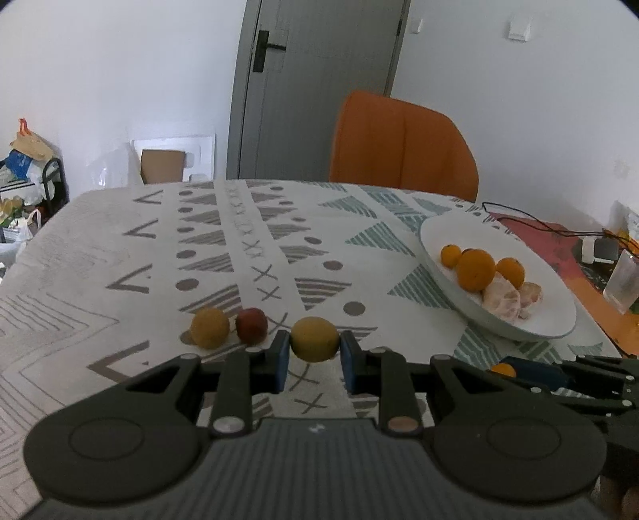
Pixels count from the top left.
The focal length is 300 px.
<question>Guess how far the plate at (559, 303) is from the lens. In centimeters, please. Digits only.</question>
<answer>25.5</answer>
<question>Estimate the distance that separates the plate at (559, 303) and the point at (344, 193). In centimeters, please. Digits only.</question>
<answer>33.8</answer>
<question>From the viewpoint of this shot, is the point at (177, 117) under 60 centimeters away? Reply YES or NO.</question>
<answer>NO</answer>
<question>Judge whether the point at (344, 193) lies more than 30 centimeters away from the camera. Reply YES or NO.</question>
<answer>YES</answer>
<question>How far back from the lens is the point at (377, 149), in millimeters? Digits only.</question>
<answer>697</answer>
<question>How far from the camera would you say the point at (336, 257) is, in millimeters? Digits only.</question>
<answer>288</answer>
